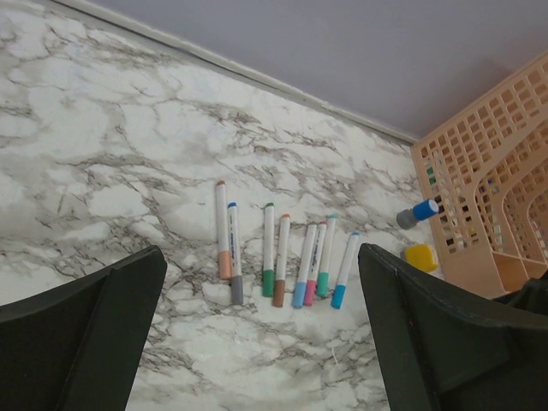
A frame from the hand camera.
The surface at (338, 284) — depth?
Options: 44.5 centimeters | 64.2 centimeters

44.5 centimeters

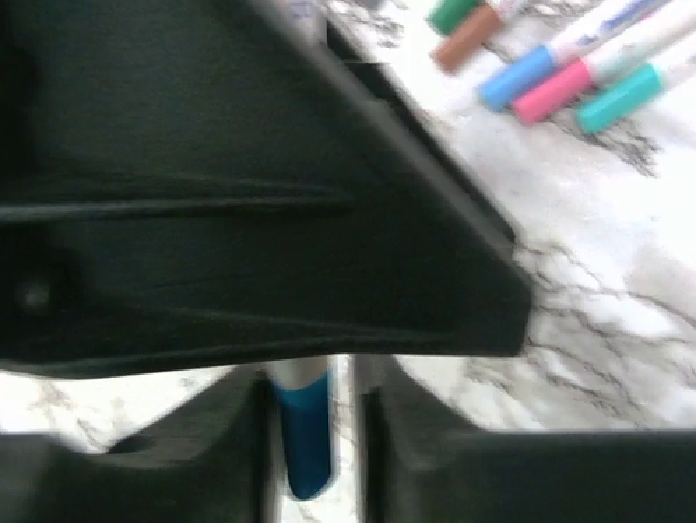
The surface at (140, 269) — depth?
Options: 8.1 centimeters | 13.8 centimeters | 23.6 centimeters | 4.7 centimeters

8.1 centimeters

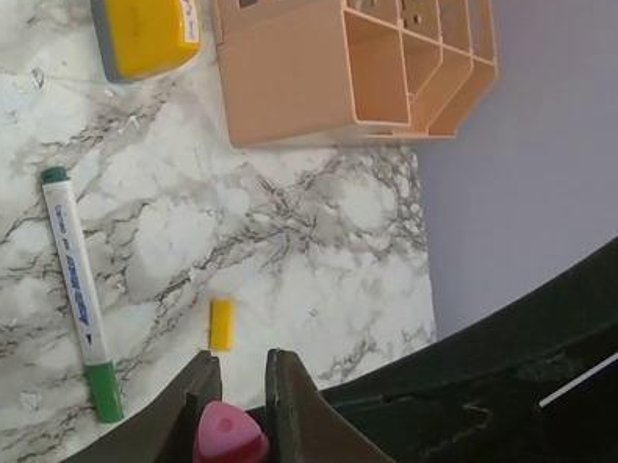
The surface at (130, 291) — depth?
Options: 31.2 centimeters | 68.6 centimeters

31.2 centimeters

